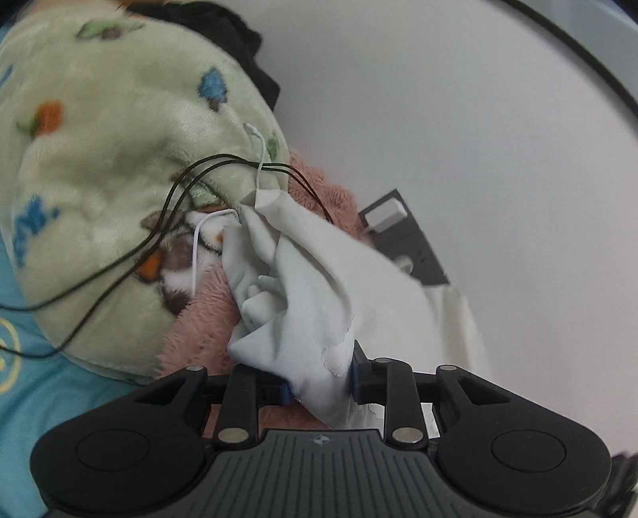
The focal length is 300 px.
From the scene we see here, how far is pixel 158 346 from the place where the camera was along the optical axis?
0.614 feet

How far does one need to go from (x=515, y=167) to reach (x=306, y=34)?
0.67 meters

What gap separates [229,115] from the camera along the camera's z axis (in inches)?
10.77

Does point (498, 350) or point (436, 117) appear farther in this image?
point (436, 117)

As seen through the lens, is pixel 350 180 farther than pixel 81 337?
Yes

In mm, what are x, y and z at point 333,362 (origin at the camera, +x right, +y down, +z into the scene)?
(5, 34, 118)

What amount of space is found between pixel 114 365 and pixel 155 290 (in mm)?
71

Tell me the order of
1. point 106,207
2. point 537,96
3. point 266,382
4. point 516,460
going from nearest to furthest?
point 516,460, point 266,382, point 106,207, point 537,96

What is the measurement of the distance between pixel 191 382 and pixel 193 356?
0.274 feet

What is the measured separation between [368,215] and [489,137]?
10.08 inches

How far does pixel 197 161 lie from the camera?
0.810 ft

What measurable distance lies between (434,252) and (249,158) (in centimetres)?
31.4

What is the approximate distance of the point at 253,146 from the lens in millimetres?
309

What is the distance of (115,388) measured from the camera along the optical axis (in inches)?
8.18

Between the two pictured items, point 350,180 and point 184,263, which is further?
point 350,180

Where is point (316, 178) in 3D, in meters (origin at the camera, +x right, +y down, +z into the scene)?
(-0.008, -0.159, 0.454)

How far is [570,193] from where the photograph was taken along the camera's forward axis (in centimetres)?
32.5

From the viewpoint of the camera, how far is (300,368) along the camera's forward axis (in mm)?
108

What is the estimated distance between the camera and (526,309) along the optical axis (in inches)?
14.52

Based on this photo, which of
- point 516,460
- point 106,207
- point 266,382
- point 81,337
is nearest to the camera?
point 516,460

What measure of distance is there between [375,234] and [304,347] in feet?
1.33

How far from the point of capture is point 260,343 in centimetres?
10.8

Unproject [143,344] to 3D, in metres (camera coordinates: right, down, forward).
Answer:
(-0.128, 0.048, 0.183)
